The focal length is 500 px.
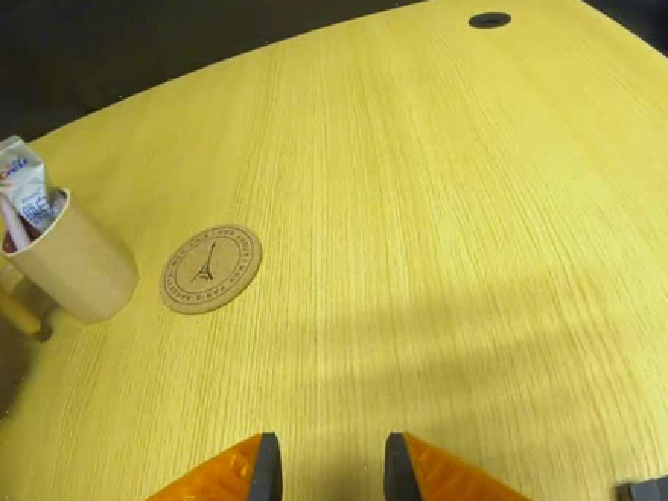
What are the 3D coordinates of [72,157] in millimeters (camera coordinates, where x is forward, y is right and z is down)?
(648, -393, -156)

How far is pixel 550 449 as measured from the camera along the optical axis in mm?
208

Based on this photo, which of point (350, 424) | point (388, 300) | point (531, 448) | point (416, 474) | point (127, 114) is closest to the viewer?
point (416, 474)

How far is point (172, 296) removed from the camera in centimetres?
36.7

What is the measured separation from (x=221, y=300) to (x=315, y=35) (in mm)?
504

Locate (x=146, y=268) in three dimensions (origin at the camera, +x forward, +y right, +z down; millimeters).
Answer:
(405, -164, 19)

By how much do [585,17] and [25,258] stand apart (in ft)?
2.130

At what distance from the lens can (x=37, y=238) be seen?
1.014ft

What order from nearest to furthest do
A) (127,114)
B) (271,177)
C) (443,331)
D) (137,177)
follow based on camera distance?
(443,331) → (271,177) → (137,177) → (127,114)

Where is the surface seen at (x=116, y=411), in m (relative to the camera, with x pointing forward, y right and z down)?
(0.305, -0.152, 0.132)

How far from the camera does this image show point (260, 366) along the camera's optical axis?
299 mm

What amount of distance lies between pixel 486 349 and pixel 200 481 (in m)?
0.186

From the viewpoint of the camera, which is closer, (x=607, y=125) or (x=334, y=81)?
(x=607, y=125)

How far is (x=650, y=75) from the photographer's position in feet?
1.217

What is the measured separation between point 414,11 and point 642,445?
0.646 m

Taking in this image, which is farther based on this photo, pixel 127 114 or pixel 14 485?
pixel 127 114

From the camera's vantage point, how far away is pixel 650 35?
22.40 inches

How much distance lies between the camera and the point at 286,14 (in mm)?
624

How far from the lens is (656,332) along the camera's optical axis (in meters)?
0.226

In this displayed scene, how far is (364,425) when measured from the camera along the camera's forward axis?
0.251 meters

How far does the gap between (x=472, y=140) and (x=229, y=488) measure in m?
0.351

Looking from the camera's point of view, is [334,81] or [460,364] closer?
[460,364]

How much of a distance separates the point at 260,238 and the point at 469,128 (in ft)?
0.676
